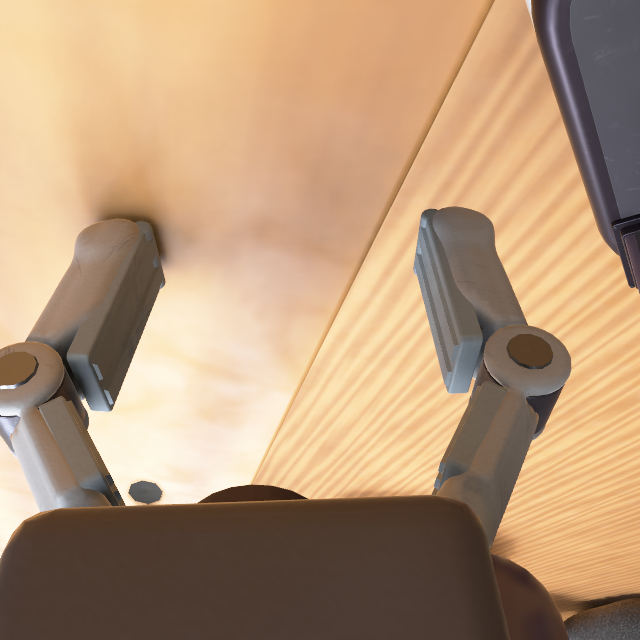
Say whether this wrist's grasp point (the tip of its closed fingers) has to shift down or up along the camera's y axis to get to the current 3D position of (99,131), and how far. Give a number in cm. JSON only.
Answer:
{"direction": "up", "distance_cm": 1.9}

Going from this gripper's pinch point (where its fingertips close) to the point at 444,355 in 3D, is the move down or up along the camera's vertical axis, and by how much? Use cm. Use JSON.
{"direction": "down", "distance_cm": 1.8}

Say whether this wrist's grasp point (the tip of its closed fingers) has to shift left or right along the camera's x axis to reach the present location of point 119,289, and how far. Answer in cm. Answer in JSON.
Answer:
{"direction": "left", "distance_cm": 2.6}

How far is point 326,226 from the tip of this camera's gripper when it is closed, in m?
0.01

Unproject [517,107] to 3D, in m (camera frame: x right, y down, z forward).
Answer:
(0.305, -0.328, 0.946)

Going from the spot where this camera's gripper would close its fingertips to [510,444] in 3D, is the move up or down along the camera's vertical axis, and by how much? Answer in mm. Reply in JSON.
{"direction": "down", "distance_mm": 29}

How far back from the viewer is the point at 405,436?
201.2 cm

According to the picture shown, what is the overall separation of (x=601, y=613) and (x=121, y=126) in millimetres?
4430

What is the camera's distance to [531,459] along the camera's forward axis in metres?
2.10

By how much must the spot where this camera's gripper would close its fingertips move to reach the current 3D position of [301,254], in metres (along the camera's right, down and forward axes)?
(0.004, -0.002, 0.002)

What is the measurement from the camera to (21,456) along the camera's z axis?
0.283 ft

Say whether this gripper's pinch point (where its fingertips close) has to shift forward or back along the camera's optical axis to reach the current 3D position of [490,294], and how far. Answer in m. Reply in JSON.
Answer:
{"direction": "back", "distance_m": 0.018}

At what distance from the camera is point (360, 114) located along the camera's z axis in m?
0.09

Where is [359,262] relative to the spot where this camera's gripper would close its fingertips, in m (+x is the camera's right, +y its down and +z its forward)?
(0.015, 0.000, 0.003)

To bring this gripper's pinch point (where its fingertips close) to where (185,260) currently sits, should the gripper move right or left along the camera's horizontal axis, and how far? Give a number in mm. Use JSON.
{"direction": "left", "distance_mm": 20}

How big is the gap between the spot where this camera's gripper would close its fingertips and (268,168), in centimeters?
2.1

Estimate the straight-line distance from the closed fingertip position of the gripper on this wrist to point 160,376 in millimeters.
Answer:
68

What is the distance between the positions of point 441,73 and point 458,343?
4.0 centimetres

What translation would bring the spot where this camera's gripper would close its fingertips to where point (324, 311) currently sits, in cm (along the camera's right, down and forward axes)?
(0.8, 1.0, 1.8)
